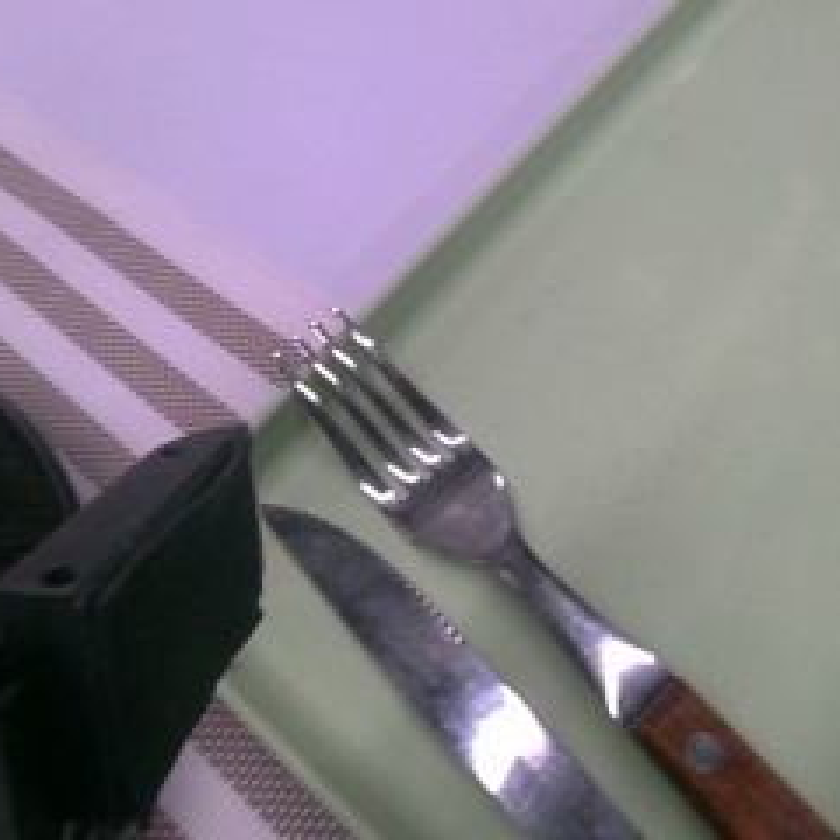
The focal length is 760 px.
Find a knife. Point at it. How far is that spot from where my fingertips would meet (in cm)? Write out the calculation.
Where the fingertips would meet: pixel (552, 470), depth ≈ 11.4 cm
Knife: pixel (526, 768), depth ≈ 13.7 cm
Forward = object depth - fingertip depth = 13.7 - 11.4 = 2.3 cm
Right of the fingertips ≈ -0.3 cm
Down from the fingertips ≈ 5.6 cm
Total distance = √(forward² + right² + down²) = √(2.3² + (-0.3)² + 5.6²) = 6.1 cm
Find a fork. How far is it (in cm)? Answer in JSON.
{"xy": [428, 477], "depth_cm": 16.7}
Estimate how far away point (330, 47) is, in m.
0.253
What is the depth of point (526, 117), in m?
0.225
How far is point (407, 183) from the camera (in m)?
0.217
